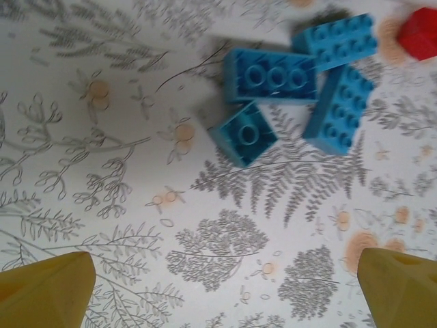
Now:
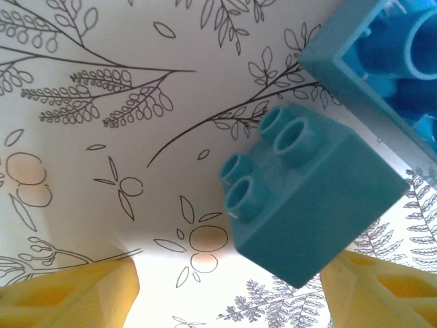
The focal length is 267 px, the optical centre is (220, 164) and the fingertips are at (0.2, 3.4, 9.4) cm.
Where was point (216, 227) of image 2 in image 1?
[188, 126]
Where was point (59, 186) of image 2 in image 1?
[114, 99]
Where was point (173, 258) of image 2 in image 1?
[166, 144]
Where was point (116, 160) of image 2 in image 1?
[142, 88]
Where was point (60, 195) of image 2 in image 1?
[114, 104]
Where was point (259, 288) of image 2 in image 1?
[212, 166]
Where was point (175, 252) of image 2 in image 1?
[167, 140]
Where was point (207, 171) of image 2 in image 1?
[183, 96]
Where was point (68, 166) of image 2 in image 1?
[119, 89]
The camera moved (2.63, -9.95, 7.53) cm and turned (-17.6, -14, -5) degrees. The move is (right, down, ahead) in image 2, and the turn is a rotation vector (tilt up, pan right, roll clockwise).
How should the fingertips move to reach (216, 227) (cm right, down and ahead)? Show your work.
Same point in image 1: (188, 126)
Lens distortion: small
Without the rotation = (188, 126) rotated by (17.6, 14, 5) degrees = (262, 35)
Parallax in y = 35 - 227 = -192 px
Pixels from centre = 35 - 164 = -129 px
Depth = (focal length * move down - pixels from centre * move ahead) / parallax = (267 * (-9.95) - (-129) * 7.53) / (-192) = (-2656.65 - (-971.37)) / (-192) = -1685.28 / (-192) = 8.8 cm
Right of the camera = (x - centre x) * depth / focal length = (216 - 220) * 8.8 / 267 = -0.1 cm
Down from the camera = (y - centre y) * depth / focal length = (227 - 164) * 8.8 / 267 = 2.1 cm
Offset = (right, down, depth) - fingertips = (-0.1, 2.1, 8.8) - (0.2, 3.4, 9.4) = (-0.3, -1.3, -0.6) cm
Between the fingers? maybe
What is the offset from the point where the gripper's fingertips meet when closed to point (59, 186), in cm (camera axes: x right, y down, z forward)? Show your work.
Same point in image 1: (114, 99)
Lens distortion: small
Without the rotation = (114, 99) rotated by (17.6, 14, 5) degrees = (186, 2)
Parallax in y = 2 - 186 = -184 px
Pixels from centre = 2 - 164 = -162 px
Depth = (focal length * move down - pixels from centre * move ahead) / parallax = (267 * (-9.95) - (-162) * 7.53) / (-184) = (-2656.65 - (-1219.86)) / (-184) = -1436.79 / (-184) = 7.8 cm
Right of the camera = (x - centre x) * depth / focal length = (59 - 220) * 7.8 / 267 = -4.7 cm
Down from the camera = (y - centre y) * depth / focal length = (186 - 164) * 7.8 / 267 = 0.6 cm
Offset = (right, down, depth) - fingertips = (-4.7, 0.6, 7.8) - (0.2, 3.4, 9.4) = (-4.9, -2.8, -1.6) cm
Between the fingers? no
